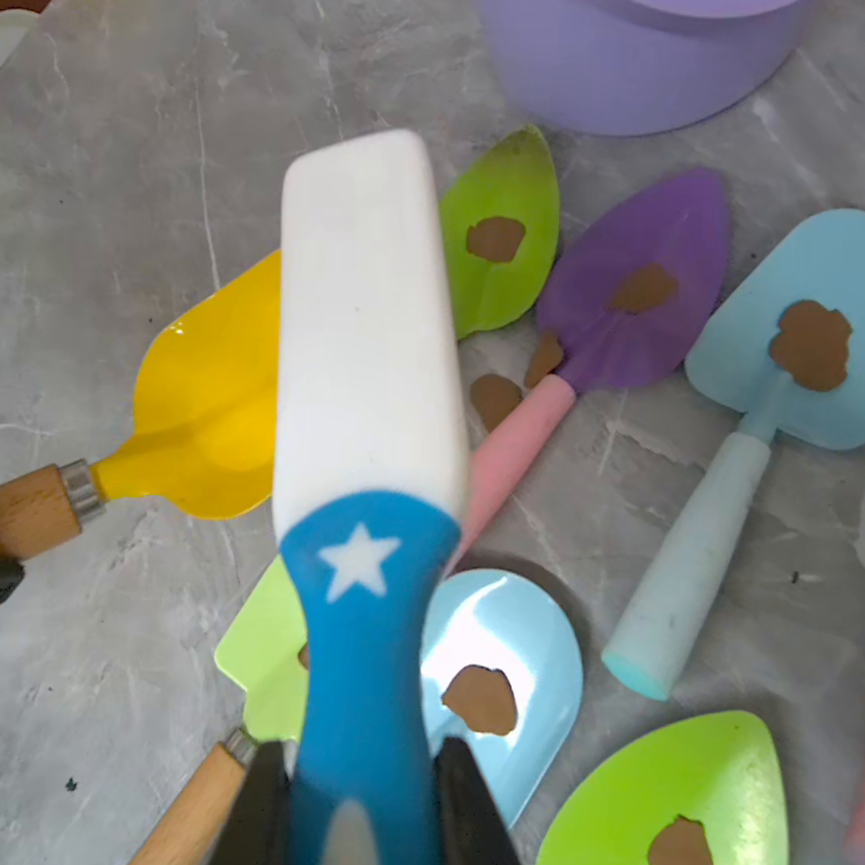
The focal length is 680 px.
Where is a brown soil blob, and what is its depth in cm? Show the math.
Pixel: (811, 345)
Opposite edges: (800, 384), (827, 309)
Size in pixels = sqrt((827 - 800)^2 + (384 - 309)^2) = 80 px
Real size ≈ 3.1 cm
Depth = focal length * real size / size in pixels = 680 * 3.1 / 80 = 26.4 cm
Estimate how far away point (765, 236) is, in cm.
31.1
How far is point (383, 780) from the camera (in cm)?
8.1
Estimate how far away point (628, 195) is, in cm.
34.1
